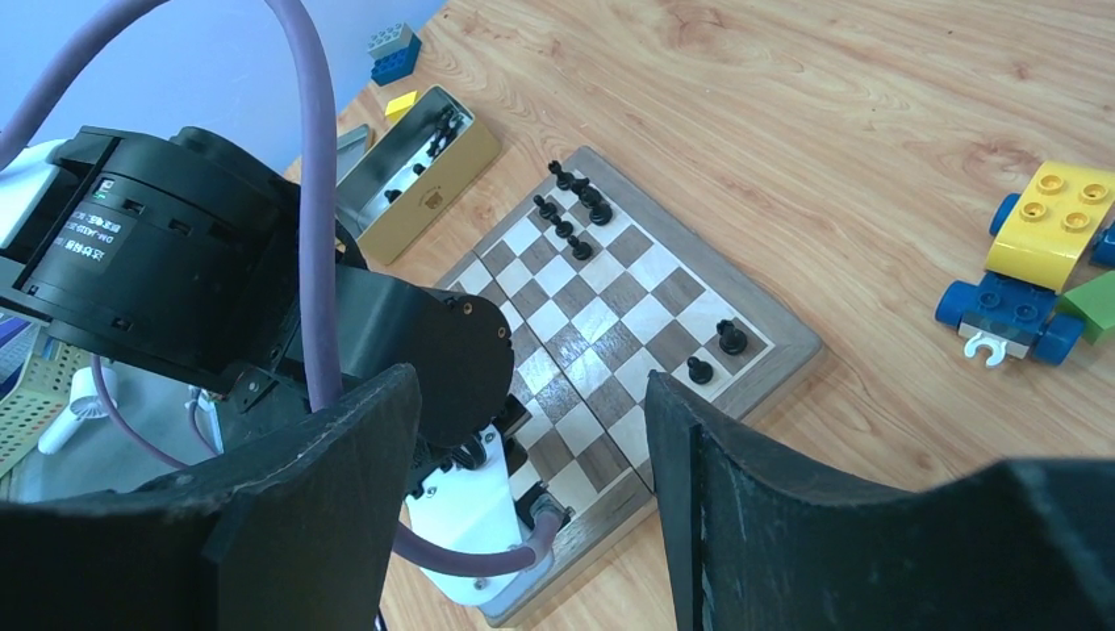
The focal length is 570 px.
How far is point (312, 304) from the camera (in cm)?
15.6
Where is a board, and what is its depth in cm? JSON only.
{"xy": [613, 314], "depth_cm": 42.9}
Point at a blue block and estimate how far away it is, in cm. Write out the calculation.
Location: (392, 66)
Endpoints: (373, 79), (418, 51)
Span in pixels = √((418 − 373)² + (79 − 51)²) = 53 px
Actual span ≈ 7.8 cm
Depth = focal length × actual span / span in pixels = 570 × 7.8 / 53 = 83.9 cm
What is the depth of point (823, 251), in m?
0.396
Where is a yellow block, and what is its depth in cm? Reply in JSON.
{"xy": [1059, 213], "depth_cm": 26.0}
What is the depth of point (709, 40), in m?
0.538
